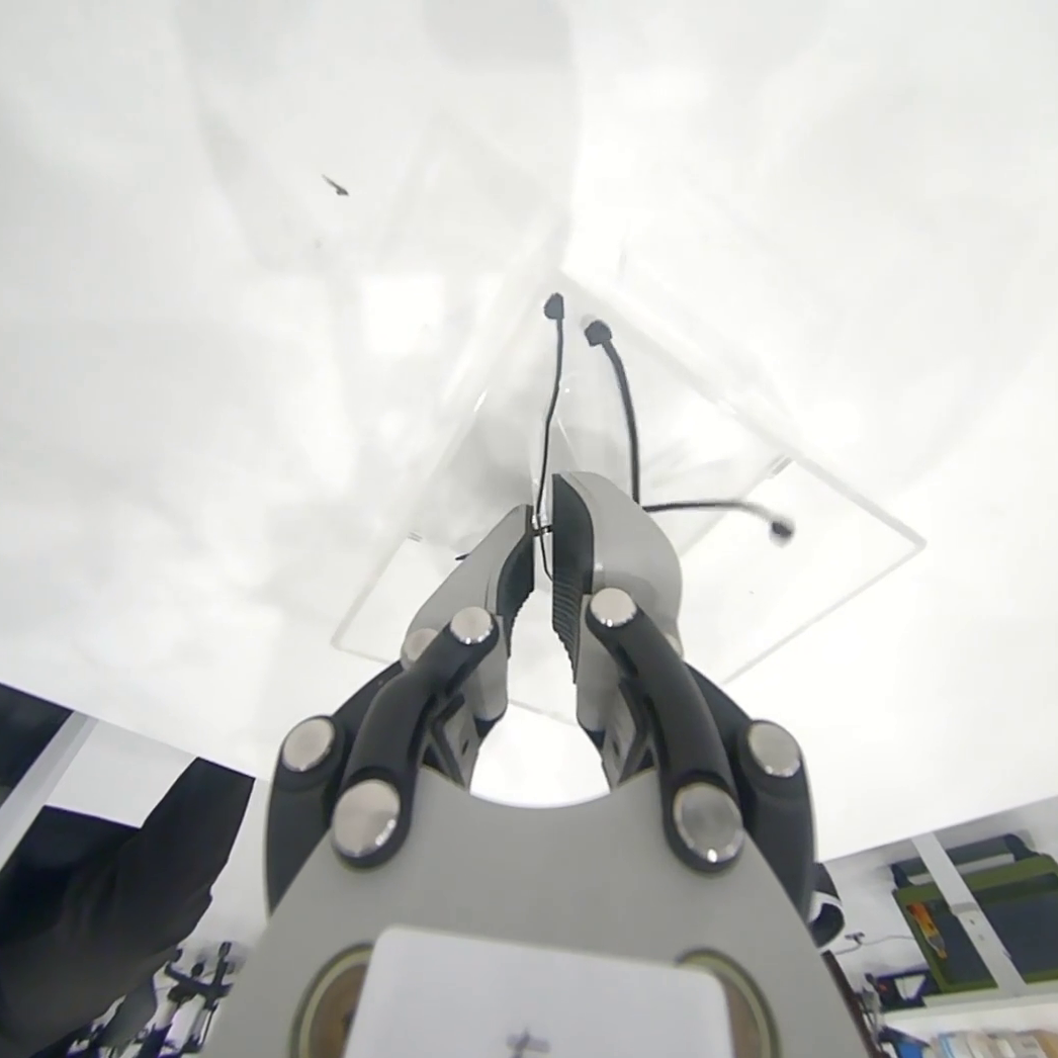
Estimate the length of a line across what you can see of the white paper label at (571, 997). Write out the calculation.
Real span ≈ 3.6 cm
Endpoints: (361, 997), (724, 997)
Span in the image = 724 - 361 = 363 px
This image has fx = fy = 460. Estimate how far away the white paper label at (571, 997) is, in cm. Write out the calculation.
Depth = focal length × real span / span in the image = 460 × 3.6 / 363 = 4.6 cm
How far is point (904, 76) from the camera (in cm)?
8.3
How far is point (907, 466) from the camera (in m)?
0.133
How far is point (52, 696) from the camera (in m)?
0.182
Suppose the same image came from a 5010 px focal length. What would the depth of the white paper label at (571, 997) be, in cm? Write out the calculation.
Depth = focal length × real span / span in the image = 5010 × 3.6 / 363 = 49.7 cm
